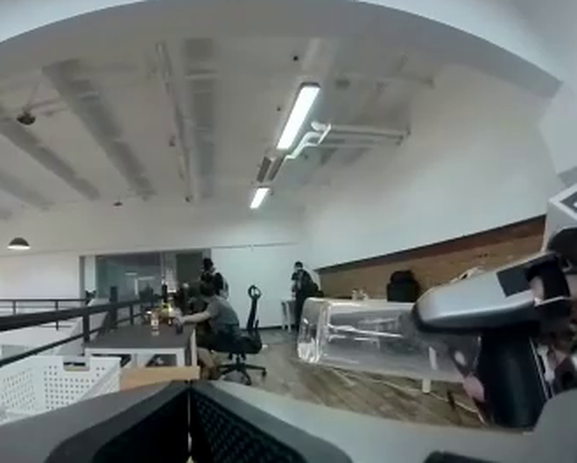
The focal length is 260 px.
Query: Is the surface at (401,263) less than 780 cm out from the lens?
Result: yes
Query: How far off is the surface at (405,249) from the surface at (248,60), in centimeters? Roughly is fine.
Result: 304 cm
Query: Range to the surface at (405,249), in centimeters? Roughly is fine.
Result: 377 cm
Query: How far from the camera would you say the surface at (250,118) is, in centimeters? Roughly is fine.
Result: 376 cm
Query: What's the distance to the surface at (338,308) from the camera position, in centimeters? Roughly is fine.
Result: 21 cm
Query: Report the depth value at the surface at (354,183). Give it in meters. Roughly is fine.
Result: 4.88 m
